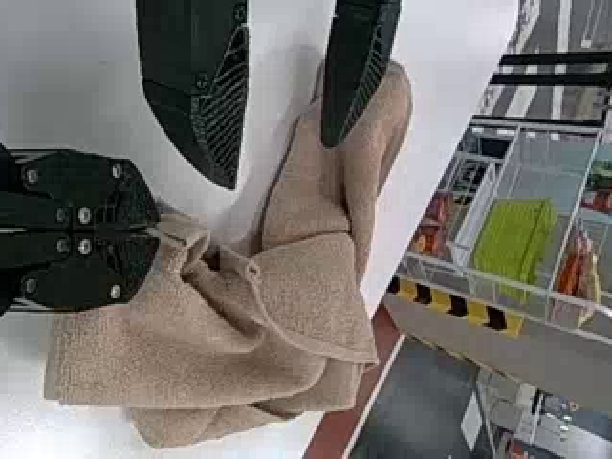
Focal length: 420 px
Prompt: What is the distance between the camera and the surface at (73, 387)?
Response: The depth is 8.1 in.

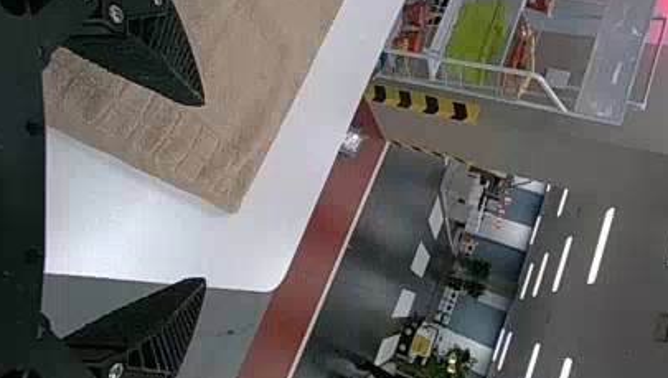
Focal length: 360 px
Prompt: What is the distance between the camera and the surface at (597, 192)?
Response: The depth is 95.9 in.

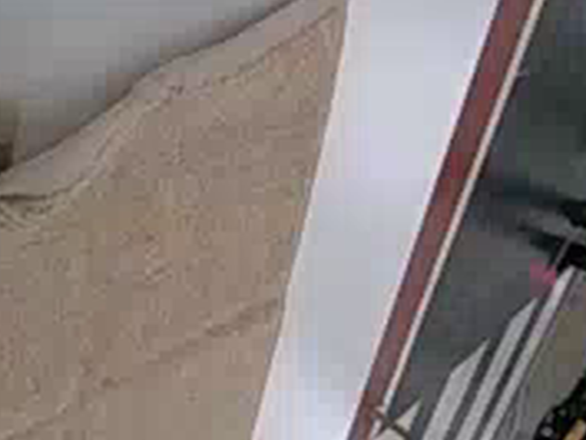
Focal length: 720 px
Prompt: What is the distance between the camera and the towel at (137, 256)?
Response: The depth is 12.7 in.

